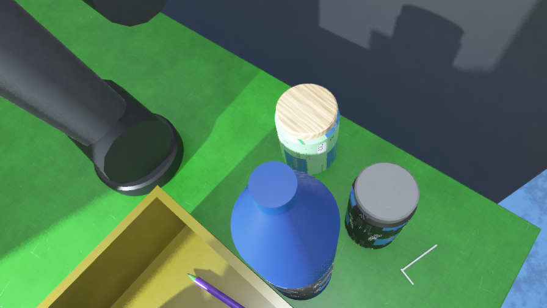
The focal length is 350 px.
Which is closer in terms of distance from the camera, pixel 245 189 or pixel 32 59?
pixel 245 189

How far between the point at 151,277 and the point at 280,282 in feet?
0.931

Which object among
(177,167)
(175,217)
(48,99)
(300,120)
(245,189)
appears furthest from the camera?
(177,167)

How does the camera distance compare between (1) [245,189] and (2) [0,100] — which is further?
(2) [0,100]

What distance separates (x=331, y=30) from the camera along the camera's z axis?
74.9 centimetres

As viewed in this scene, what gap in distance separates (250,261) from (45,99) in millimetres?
279

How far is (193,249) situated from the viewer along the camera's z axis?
1.686ft

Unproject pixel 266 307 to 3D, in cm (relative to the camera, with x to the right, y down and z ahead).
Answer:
(-0.9, 20.4, 46.7)

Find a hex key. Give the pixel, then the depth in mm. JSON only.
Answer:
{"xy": [415, 261], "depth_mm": 470}

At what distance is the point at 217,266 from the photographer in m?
0.499

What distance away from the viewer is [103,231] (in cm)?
54.7

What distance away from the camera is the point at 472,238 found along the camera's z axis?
1.565 feet

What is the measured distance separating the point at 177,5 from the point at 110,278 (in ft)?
3.128

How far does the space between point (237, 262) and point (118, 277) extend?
0.190 metres

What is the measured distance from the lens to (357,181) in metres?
0.386

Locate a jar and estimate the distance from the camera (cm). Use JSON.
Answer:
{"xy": [307, 128], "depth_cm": 44.0}

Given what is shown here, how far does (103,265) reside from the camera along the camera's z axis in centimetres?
42.2

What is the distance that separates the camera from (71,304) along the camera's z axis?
415 mm

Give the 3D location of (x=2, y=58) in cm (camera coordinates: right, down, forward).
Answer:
(-24.1, -8.5, 31.3)

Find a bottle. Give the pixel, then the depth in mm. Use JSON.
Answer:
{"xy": [287, 229], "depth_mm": 232}
